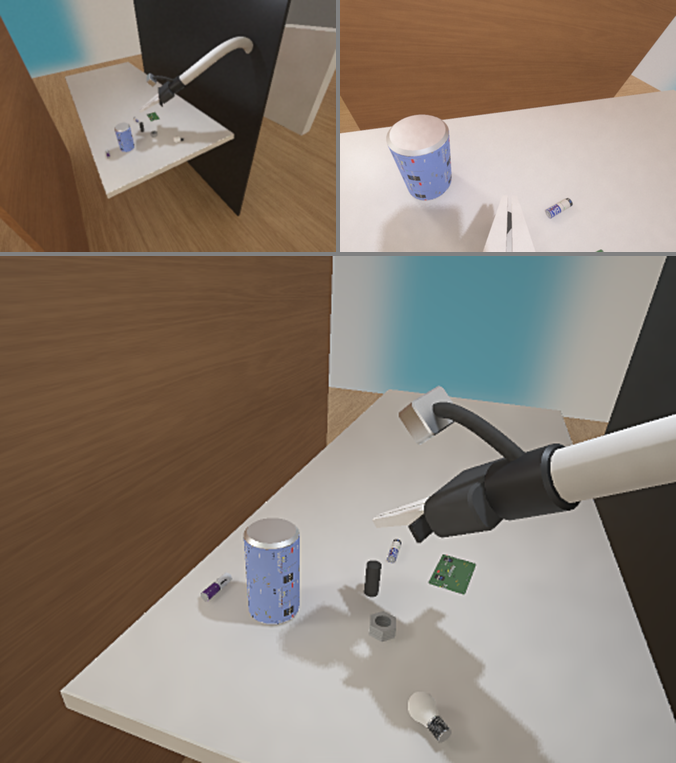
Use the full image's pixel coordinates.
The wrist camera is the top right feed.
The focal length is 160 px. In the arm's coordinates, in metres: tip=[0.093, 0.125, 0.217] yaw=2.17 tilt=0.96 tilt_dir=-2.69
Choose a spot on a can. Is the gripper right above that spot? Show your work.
Can: pixel (421, 155)
Spot straight below the gripper: (491, 236)
Offset right in the image ≈ -0.094 m
Offset up in the image ≈ 0.041 m
Image right, in the arm's axes = (cos(yaw), sin(yaw)) = (cos(2.17), sin(2.17)) = (-0.564, 0.826)
Image up, in the arm's axes = (-sin(yaw), cos(yaw)) = (-0.826, -0.564)
Move = offset right · image right + offset up · image up = -0.094 · (-0.564, 0.826) + 0.041 · (-0.826, -0.564) = (0.019, -0.101) m
Goal = tip + move = (0.093, 0.125) + (0.019, -0.101) = (0.112, 0.024) m
Distance to move = √(0.019² + (-0.101)²) = 0.103 m
Lined up (within 0.02 m)? 0.103 ≥ 0.02, so no
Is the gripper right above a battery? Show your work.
Battery: pixel (558, 208)
Spot straight below the gripper: (491, 236)
Offset right in the image ≈ 0.108 m
Offset up in the image ≈ 0.043 m
Image right, in the arm's axes = (cos(yaw), sin(yaw)) = (cos(2.17), sin(2.17)) = (-0.564, 0.826)
Image up, in the arm's axes = (-sin(yaw), cos(yaw)) = (-0.826, -0.564)
Move = offset right · image right + offset up · image up = 0.108 · (-0.564, 0.826) + 0.043 · (-0.826, -0.564) = (-0.096, 0.065) m
Goal = tip + move = (0.093, 0.125) + (-0.096, 0.065) = (-0.003, 0.190) m
Distance to move = √((-0.096)² + 0.065²) = 0.116 m
Lined up (within 0.02 m)? 0.116 ≥ 0.02, so no
